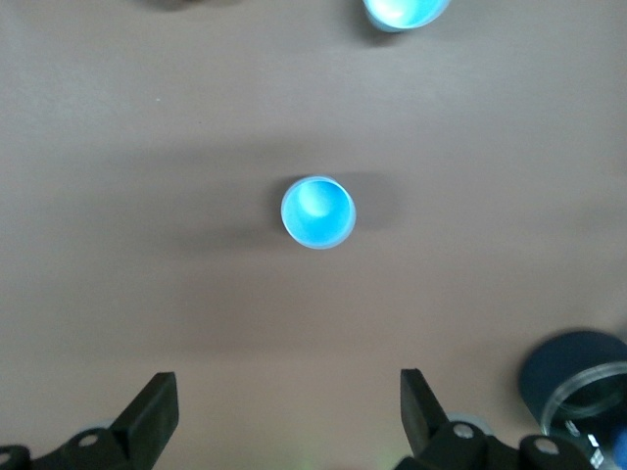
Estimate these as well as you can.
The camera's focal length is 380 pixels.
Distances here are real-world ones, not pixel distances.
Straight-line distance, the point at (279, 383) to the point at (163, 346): 18 centimetres.
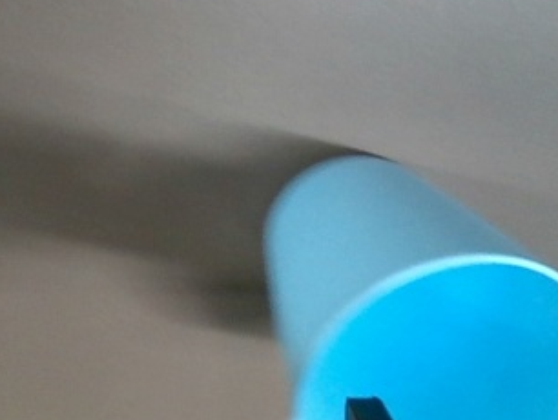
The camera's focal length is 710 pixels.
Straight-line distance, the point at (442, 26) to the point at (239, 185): 8 centimetres.
